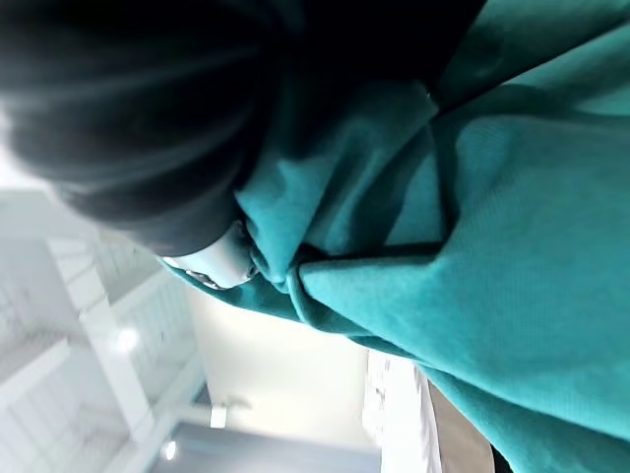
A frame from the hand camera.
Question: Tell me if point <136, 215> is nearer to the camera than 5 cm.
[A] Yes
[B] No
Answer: [B]

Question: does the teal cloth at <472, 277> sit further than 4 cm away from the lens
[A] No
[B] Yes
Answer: [B]

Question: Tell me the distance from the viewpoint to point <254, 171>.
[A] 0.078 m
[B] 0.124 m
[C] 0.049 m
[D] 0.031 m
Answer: [A]

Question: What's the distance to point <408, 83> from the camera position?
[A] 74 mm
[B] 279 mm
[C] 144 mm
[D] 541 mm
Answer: [A]

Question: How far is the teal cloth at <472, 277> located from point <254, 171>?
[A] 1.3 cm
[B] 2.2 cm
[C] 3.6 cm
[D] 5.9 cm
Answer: [D]

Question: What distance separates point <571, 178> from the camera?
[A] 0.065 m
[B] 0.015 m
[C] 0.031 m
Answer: [A]

